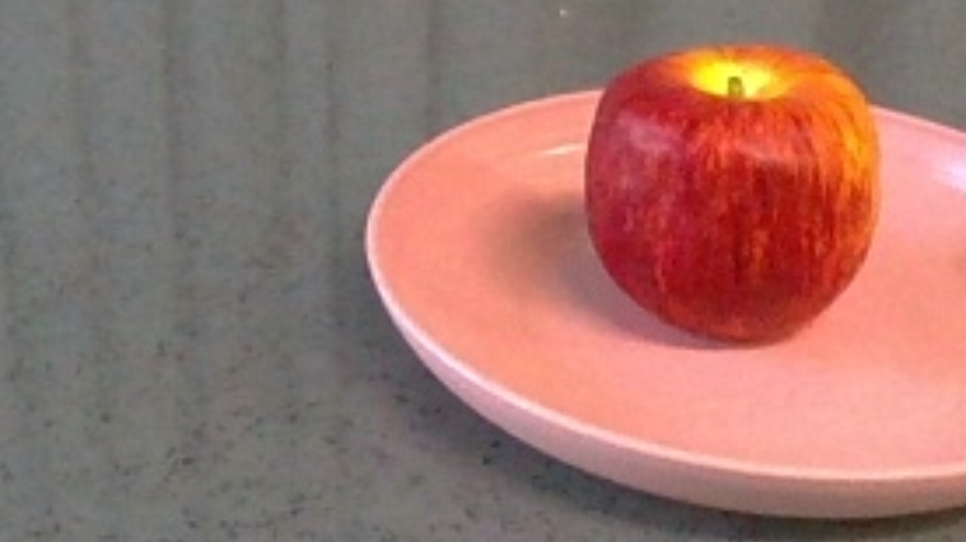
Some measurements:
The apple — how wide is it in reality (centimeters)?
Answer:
6.7 cm
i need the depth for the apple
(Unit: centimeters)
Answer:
31.0 cm
